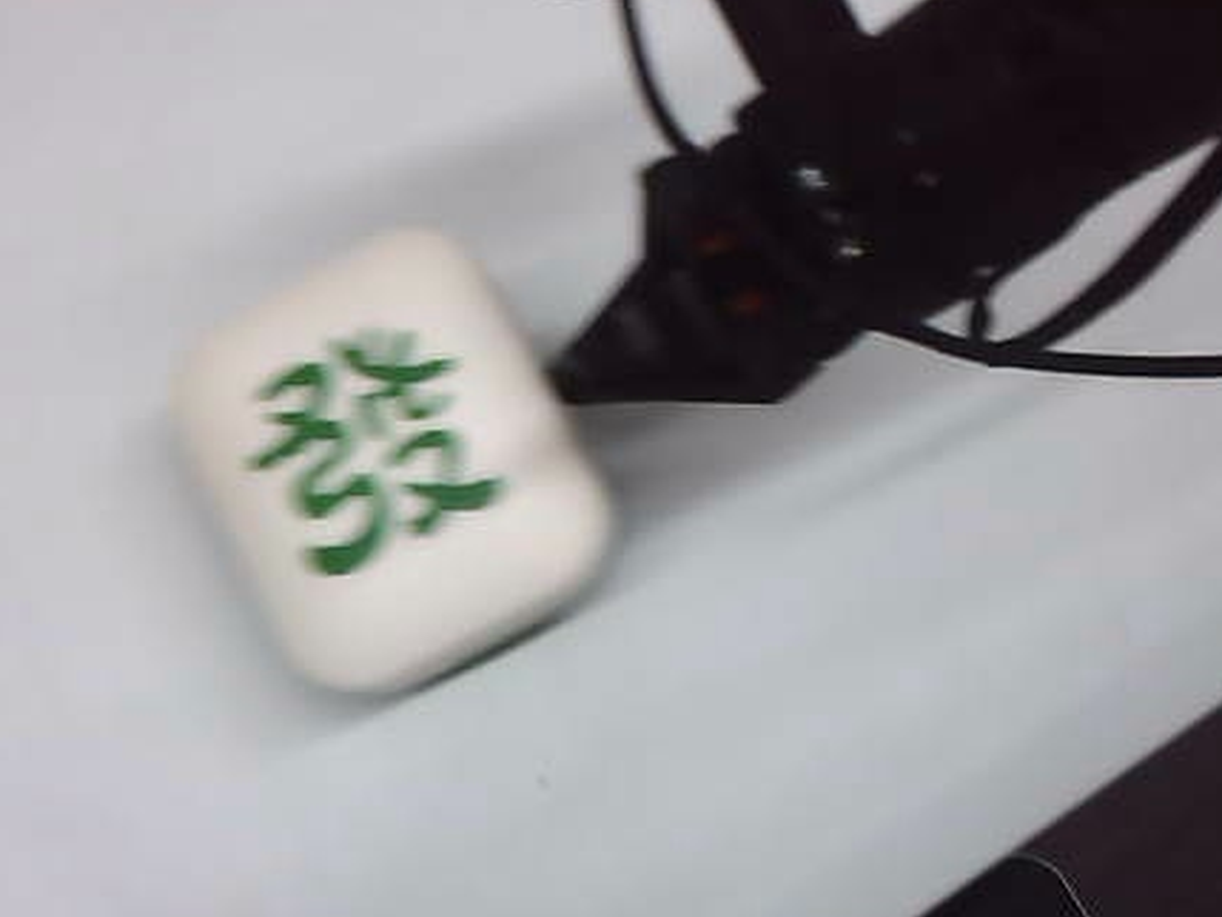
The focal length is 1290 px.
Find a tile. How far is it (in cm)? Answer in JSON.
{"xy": [388, 454], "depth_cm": 30.8}
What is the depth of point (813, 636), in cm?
38.9
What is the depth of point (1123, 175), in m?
0.255
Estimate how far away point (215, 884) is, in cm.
33.0
